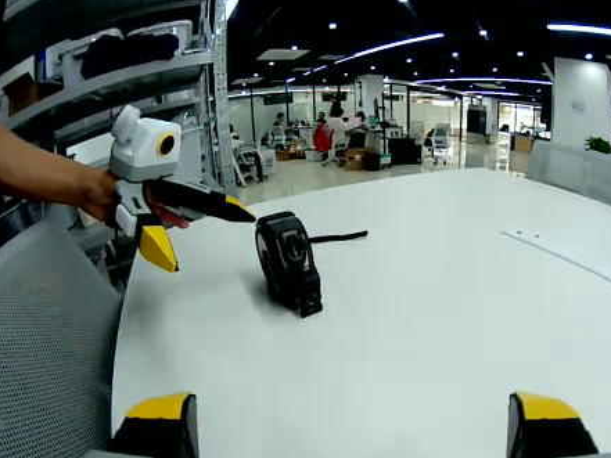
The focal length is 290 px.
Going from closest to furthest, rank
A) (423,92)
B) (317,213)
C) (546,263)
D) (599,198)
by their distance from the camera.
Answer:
(546,263), (317,213), (599,198), (423,92)

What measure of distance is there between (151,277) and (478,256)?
0.478m

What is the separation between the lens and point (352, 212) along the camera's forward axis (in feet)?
1.851

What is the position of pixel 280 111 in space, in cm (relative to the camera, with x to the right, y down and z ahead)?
(-61.1, -256.5, 606.1)

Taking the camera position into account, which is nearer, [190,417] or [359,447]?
[190,417]

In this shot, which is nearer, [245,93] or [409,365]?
[409,365]

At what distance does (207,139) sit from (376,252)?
4.506ft

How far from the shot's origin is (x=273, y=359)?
0.762 ft

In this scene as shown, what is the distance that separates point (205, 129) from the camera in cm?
147.4

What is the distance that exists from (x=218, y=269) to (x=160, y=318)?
0.119m

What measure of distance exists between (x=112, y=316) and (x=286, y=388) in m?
0.274

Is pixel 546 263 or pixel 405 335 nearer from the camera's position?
pixel 405 335

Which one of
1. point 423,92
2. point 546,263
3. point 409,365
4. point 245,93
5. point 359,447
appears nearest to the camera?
point 359,447

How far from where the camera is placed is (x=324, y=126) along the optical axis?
17.958ft

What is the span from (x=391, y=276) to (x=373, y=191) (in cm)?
40.4

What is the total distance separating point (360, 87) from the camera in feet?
18.558

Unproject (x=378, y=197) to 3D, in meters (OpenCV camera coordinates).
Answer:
(0.165, -0.074, 0.653)

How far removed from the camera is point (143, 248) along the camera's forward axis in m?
0.230

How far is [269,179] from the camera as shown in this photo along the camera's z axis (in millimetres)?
4700

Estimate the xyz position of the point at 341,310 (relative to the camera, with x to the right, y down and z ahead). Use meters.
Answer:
(0.035, 0.082, 0.285)

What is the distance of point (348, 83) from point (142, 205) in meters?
6.480

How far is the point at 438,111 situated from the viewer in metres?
5.291

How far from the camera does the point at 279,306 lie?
303 mm
